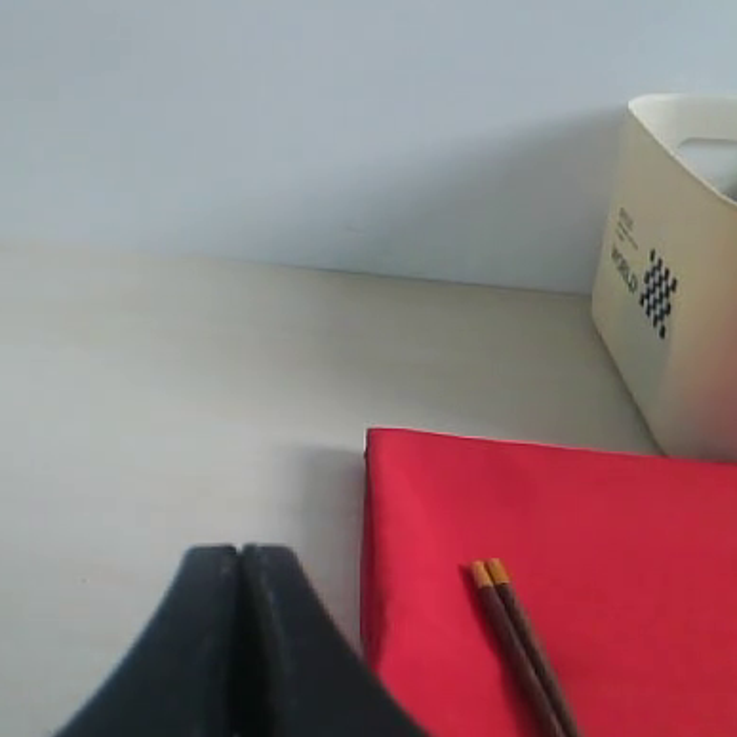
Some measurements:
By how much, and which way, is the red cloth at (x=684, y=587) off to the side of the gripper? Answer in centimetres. Right: 18.6 centimetres
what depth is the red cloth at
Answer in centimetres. 39.8 centimetres
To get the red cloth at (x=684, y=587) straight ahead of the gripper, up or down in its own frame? Down
